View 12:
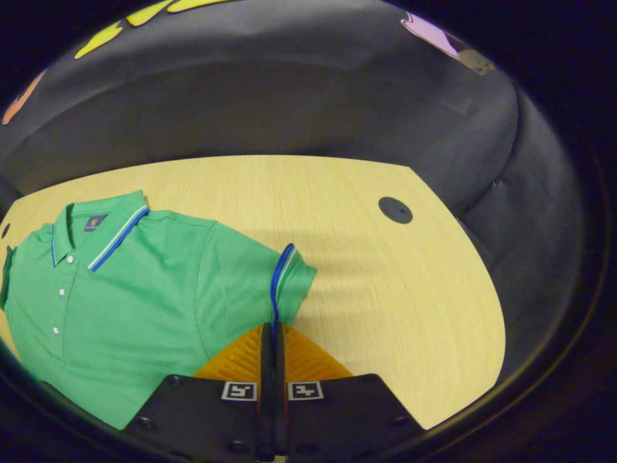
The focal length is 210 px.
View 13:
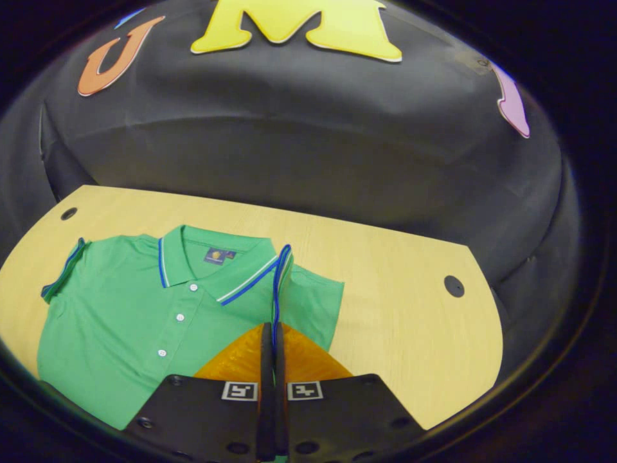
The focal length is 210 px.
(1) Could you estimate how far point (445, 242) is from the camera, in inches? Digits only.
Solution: 16.3
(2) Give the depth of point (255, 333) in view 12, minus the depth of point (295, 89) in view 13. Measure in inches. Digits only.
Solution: -4.7
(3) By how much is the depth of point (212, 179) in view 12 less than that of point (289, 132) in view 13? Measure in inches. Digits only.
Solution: 1.7
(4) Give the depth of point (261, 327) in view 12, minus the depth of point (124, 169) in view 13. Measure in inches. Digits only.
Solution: -7.2
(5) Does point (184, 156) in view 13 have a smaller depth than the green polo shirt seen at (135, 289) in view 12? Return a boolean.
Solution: False
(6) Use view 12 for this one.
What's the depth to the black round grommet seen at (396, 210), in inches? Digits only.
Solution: 10.6
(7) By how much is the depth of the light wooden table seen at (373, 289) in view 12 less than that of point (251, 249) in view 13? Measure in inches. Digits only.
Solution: 3.9
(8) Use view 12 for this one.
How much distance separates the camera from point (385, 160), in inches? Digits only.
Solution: 15.0
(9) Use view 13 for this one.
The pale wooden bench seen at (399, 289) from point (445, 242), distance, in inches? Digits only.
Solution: 9.6
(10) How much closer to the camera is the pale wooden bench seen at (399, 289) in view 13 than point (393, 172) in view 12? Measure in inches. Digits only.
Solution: 3.0
